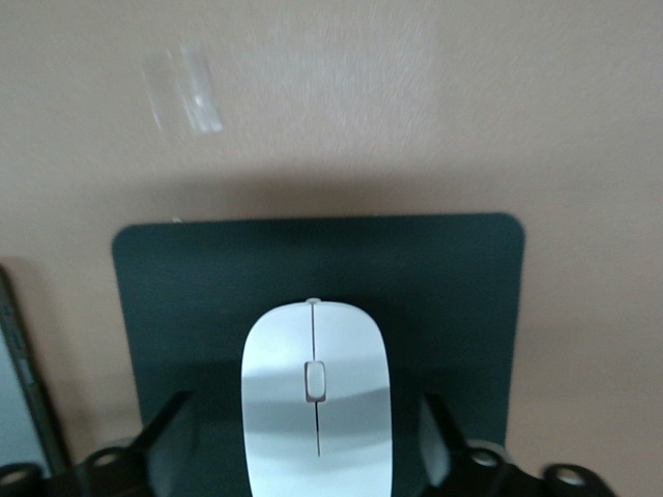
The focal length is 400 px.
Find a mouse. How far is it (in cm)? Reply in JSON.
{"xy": [316, 399], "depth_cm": 15.4}
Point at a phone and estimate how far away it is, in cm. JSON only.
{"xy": [31, 434], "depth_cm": 16.2}
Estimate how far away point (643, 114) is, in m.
0.15
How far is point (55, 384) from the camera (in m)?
0.17
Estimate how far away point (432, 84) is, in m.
0.15
